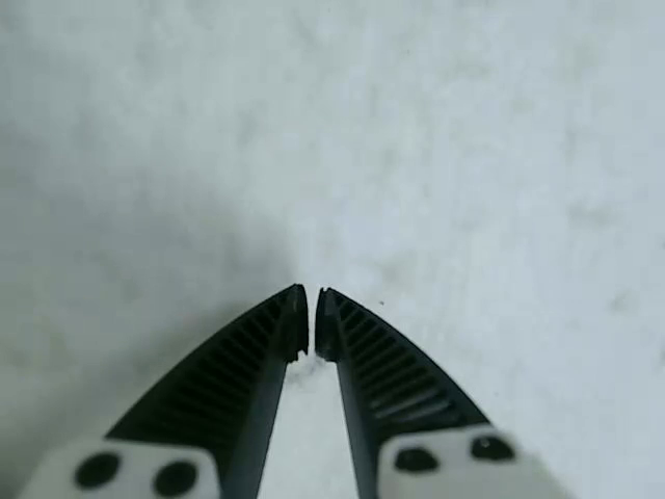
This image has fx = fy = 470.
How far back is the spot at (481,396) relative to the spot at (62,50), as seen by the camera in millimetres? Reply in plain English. My estimate is 43mm.
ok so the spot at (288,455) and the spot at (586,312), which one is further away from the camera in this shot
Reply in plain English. Farther: the spot at (586,312)
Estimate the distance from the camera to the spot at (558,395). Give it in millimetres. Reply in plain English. Its depth is about 166mm.
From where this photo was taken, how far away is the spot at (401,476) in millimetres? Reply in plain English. Around 72mm.
